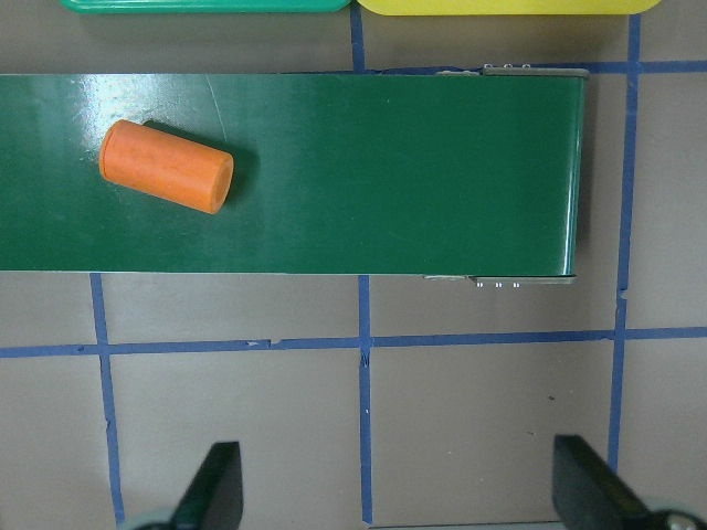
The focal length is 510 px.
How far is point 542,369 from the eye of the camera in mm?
489

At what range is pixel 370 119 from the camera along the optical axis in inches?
15.19

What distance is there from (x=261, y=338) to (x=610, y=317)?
328 millimetres

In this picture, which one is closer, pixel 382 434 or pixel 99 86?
pixel 99 86

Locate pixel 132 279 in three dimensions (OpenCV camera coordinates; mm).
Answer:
(-207, 14, 475)

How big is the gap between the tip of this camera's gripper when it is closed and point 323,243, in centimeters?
25.3

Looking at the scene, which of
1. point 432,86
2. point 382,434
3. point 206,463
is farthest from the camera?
point 382,434

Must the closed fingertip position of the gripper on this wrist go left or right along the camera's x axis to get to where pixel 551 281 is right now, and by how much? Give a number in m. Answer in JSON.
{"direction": "right", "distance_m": 0.141}

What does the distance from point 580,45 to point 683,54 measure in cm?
9.1

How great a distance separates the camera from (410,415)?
1.629 feet

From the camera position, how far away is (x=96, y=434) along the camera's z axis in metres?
0.50

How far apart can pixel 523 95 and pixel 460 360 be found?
0.24 m

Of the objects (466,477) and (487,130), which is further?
(466,477)

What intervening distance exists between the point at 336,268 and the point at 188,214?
0.401 ft

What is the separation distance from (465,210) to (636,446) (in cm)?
31.0

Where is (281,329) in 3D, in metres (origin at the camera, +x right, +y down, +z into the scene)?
(-0.070, 0.061, 0.483)

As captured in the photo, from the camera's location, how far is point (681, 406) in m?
0.49

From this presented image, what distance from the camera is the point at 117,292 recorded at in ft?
1.56

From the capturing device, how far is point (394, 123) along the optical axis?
38.6cm

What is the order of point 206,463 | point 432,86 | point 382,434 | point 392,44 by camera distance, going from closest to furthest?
point 206,463
point 432,86
point 392,44
point 382,434

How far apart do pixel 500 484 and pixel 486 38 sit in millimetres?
419

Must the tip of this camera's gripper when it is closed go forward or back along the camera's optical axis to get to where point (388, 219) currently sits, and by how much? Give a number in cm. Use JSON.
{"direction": "forward", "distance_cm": 23.6}

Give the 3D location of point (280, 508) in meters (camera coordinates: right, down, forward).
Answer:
(-0.076, 0.243, 0.513)

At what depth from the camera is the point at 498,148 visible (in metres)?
0.39

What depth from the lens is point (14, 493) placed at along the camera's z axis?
0.51m

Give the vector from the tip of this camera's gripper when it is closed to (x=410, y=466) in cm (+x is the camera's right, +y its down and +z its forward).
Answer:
(4.2, 14.1, 34.5)

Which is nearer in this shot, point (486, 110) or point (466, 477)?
point (486, 110)
